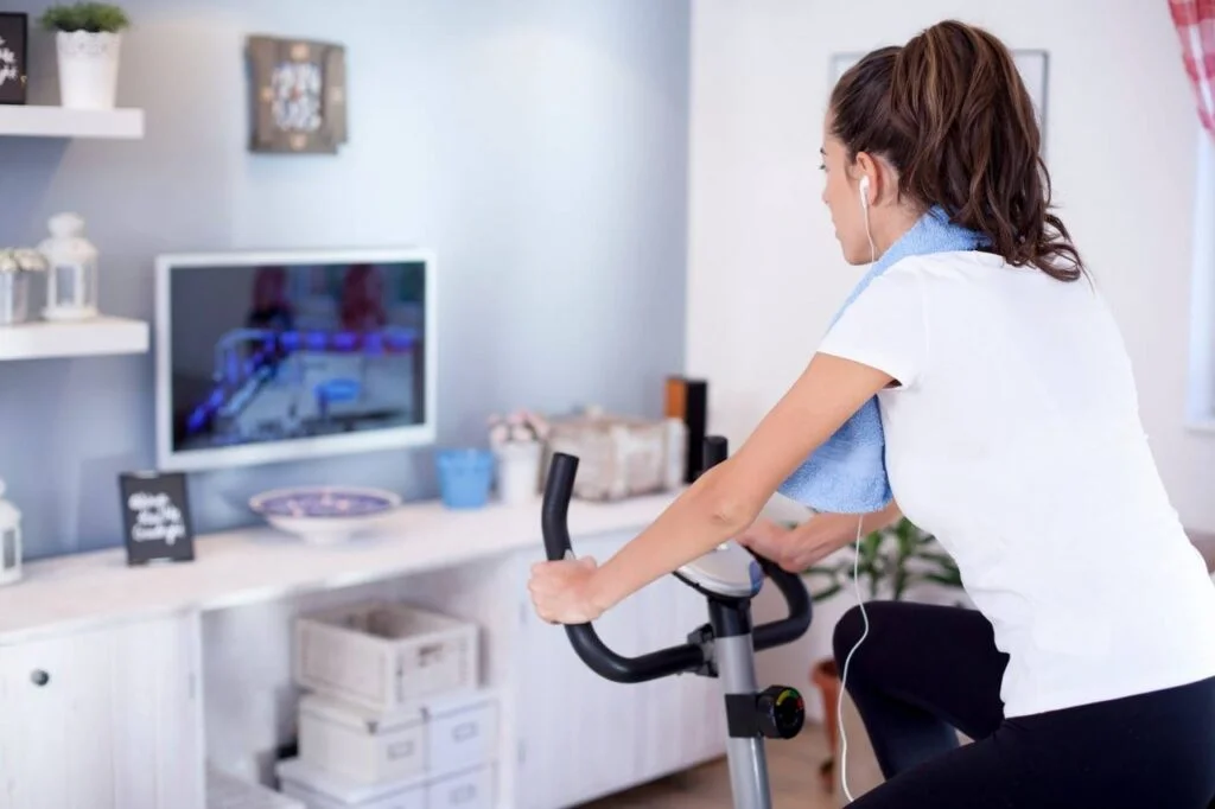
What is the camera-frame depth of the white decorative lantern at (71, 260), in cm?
297.3
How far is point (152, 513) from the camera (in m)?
3.102
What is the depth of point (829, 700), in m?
3.895
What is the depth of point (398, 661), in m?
3.352
